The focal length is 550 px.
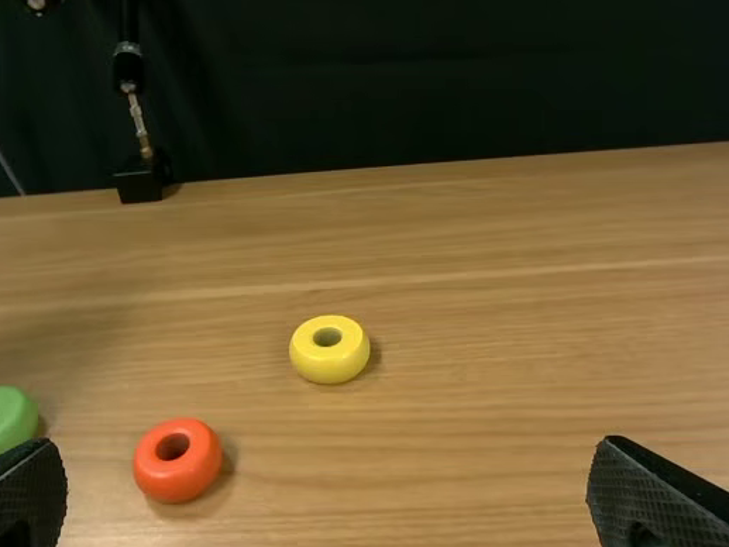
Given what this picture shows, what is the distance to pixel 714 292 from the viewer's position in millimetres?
385

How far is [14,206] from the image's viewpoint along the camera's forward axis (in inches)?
23.07

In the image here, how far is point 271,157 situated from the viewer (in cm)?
70.9

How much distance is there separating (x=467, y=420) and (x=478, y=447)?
0.062 feet

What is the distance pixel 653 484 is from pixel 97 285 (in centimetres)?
44.2

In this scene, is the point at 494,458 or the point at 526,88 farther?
the point at 526,88

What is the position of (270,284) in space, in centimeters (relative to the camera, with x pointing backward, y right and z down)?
(-42.4, -7.4, 0.8)

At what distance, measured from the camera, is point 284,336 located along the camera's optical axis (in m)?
0.369

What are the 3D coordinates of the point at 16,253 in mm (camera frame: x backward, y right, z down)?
(-493, -331, -19)

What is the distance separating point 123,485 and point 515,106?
1.967 feet

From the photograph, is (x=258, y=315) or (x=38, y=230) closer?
(x=258, y=315)

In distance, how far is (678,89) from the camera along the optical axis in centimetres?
67.4

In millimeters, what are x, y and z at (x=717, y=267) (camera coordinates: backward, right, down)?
(-412, 254, -5)

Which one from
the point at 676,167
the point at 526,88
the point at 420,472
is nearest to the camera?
the point at 420,472

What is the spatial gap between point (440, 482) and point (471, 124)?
1.706 ft

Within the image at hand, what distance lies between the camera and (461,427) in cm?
29.6

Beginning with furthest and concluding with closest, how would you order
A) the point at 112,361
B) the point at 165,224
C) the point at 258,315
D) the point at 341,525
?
the point at 165,224 → the point at 258,315 → the point at 112,361 → the point at 341,525

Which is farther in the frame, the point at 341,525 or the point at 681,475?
the point at 341,525

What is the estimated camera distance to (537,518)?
0.250 m

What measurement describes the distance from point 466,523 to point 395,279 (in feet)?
0.667

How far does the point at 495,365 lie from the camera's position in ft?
1.100

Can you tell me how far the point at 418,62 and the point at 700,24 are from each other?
314mm

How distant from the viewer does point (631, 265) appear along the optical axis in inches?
16.45
